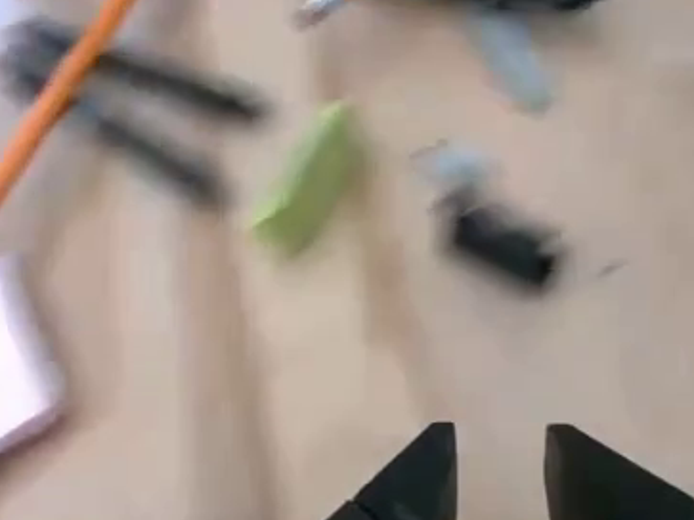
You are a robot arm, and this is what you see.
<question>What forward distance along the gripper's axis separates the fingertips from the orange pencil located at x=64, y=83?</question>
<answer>15 centimeters forward.</answer>
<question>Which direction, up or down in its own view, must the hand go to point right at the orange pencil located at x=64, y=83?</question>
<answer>The answer is up.</answer>
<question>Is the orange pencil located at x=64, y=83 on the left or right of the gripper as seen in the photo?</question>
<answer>Hmm, left.</answer>
